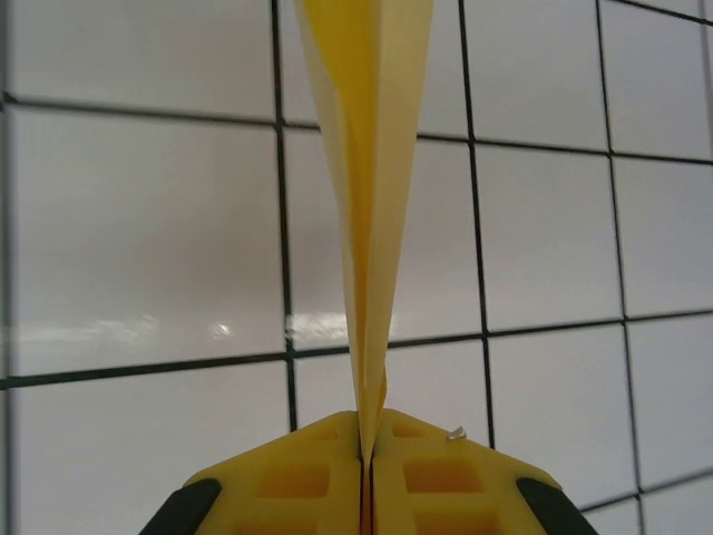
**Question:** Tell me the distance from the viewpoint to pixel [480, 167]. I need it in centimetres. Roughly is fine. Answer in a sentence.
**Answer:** Pixel [480, 167] sits 23 centimetres from the camera.

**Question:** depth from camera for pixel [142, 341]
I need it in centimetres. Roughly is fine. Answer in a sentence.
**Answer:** The camera sees pixel [142, 341] at a depth of 17 centimetres.

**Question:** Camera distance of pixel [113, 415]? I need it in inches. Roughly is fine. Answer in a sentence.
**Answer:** Looking through the camera, pixel [113, 415] is about 6 inches away.

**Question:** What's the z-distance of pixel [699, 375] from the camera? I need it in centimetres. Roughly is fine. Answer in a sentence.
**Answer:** The distance from the camera to pixel [699, 375] is 28 centimetres.

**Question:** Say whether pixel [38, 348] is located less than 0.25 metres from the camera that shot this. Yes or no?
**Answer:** yes

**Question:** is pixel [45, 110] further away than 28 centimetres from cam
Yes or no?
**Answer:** no

